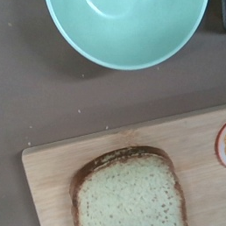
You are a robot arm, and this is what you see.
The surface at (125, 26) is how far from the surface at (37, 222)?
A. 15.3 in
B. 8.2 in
B.
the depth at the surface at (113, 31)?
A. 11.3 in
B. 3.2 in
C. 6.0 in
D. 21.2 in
A.
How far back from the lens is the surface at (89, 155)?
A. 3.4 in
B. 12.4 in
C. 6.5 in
B.
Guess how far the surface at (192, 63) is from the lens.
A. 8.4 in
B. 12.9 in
B.
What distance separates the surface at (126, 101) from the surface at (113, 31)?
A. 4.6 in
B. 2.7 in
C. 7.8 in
B.
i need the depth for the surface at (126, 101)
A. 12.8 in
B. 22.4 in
A.
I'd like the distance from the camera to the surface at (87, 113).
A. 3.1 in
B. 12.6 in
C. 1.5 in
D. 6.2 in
B.
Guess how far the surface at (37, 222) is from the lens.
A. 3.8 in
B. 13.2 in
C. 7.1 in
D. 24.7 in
B.
